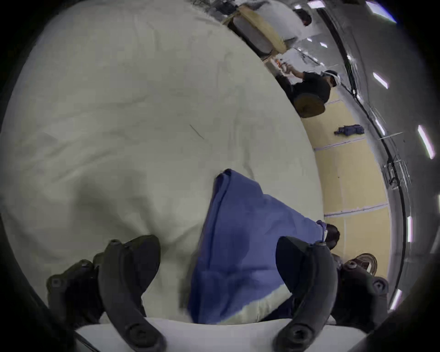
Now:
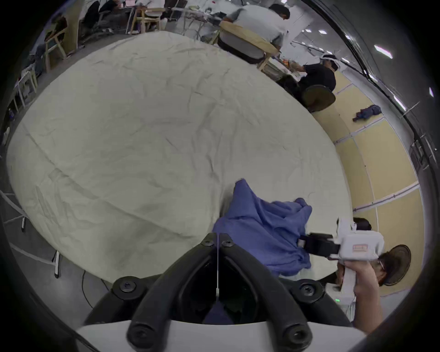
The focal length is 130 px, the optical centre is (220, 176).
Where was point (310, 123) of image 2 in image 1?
[302, 129]
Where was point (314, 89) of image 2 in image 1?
[306, 97]
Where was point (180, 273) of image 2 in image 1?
on the gripper
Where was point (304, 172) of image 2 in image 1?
[304, 184]
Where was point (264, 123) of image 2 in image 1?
[282, 126]
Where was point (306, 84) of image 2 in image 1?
[299, 90]
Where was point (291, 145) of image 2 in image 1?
[297, 154]
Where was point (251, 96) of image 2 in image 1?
[268, 90]
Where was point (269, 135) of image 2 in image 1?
[286, 141]
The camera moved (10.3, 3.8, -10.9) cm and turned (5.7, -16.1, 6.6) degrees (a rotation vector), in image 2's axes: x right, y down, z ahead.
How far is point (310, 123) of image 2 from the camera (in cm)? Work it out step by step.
Same point in image 1: (302, 129)
Lens distortion: too large to triangulate
Estimated depth: about 74.1 cm
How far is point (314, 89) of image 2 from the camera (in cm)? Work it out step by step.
Same point in image 1: (306, 97)
Lens distortion: too large to triangulate
Estimated depth: about 95.9 cm
